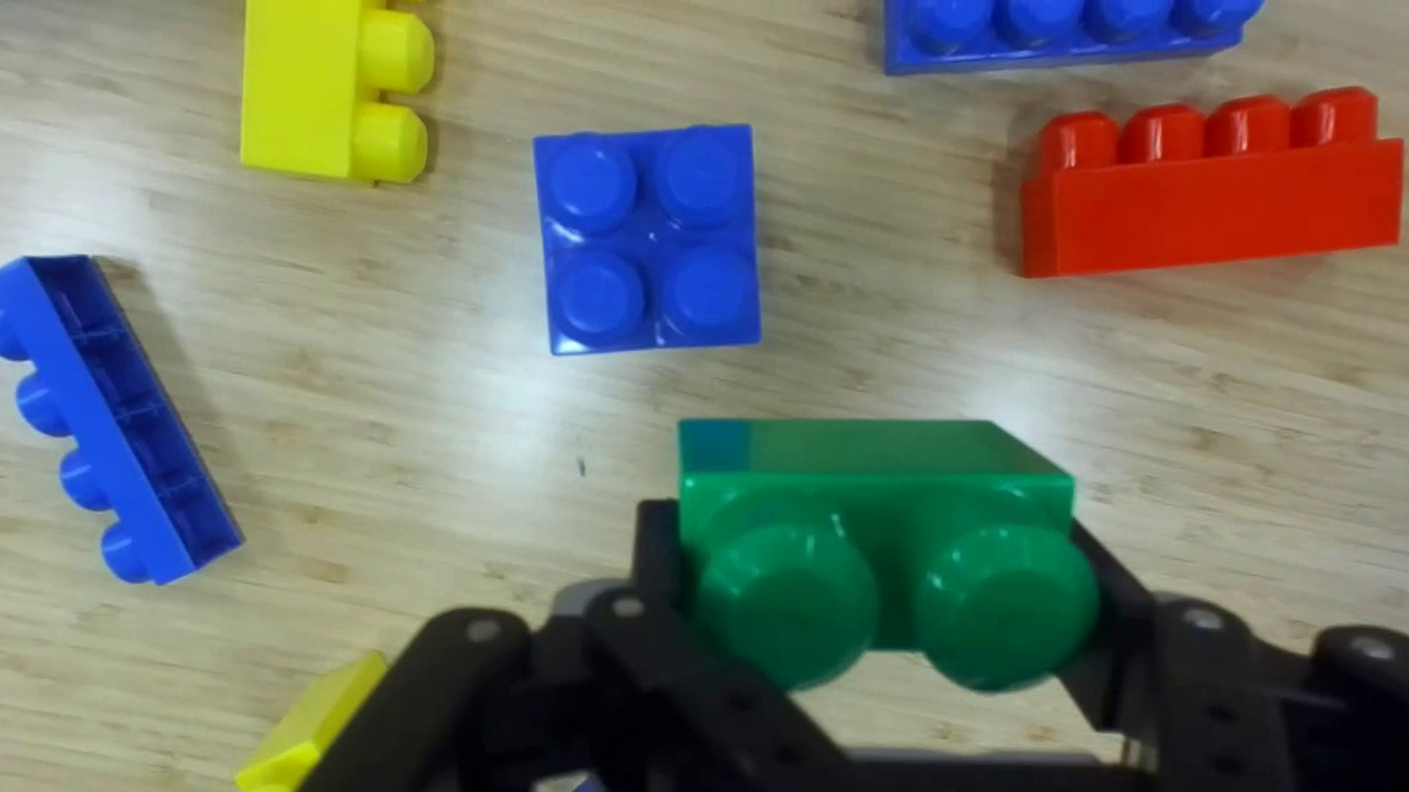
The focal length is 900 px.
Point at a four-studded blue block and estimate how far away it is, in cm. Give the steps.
Location: (48, 320)
Edge pixels: (14, 261), (189, 573)
Apparent size = sqrt((189 - 14)**2 + (573 - 261)**2) = 358 px
Actual size ~ 12.5 cm
Distance from the camera = focal length * actual size / apparent size = 900 * 12.5 / 358 = 31.4 cm
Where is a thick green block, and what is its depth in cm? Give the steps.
Location: (877, 529)
Edge pixels: (686, 555), (1080, 555)
Apparent size = 1080 - 686 = 394 px
Actual size ~ 5.9 cm
Distance from the camera = focal length * actual size / apparent size = 900 * 5.9 / 394 = 13.5 cm
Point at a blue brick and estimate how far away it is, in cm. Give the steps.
Location: (643, 191)
Edge pixels: (642, 132), (654, 348)
Apparent size = sqrt((654 - 642)**2 + (348 - 132)**2) = 216 px
Actual size ~ 6.1 cm
Distance from the camera = focal length * actual size / apparent size = 900 * 6.1 / 216 = 25.4 cm
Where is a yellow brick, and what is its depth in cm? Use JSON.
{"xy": [332, 50], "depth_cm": 30.7}
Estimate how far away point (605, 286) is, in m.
0.251
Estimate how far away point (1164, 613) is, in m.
0.125
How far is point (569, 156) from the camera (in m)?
0.239
